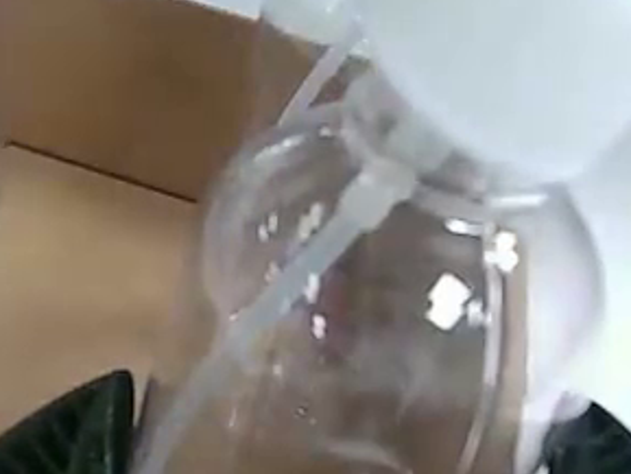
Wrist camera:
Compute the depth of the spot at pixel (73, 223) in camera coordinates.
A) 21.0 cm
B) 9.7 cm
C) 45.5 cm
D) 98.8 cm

A

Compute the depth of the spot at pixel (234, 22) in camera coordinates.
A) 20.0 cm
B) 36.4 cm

A

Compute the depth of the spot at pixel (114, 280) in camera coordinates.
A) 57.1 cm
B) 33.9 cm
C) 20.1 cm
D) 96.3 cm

C

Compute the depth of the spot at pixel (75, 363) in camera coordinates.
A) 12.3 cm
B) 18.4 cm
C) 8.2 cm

B

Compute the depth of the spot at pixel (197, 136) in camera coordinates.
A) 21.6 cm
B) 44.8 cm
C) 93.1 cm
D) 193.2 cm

A

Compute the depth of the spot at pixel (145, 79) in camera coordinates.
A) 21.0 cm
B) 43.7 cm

A

